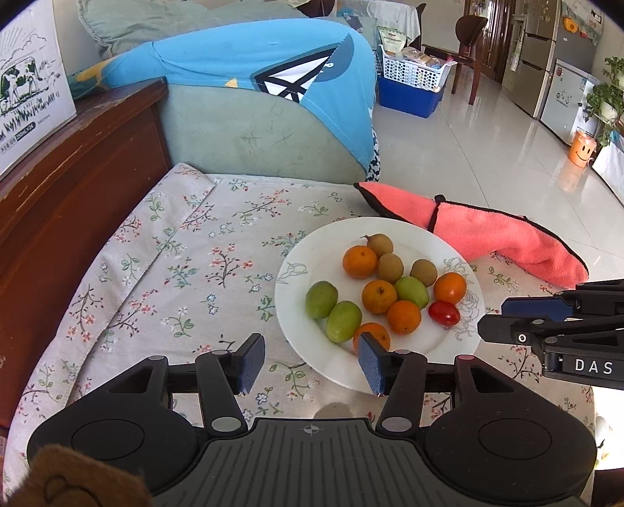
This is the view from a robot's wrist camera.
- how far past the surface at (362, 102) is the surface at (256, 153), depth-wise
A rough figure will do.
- around 7 centimetres
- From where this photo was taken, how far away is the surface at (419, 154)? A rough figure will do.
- around 117 centimetres
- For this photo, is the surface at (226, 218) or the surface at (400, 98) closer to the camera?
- the surface at (226, 218)
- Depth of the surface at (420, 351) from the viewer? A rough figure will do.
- around 24 centimetres
